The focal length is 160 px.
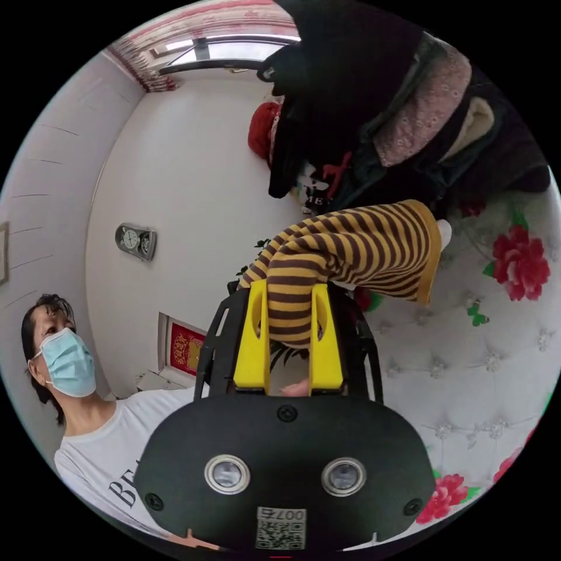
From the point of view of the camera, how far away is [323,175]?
0.388m

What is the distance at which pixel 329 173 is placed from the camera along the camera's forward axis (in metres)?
0.379
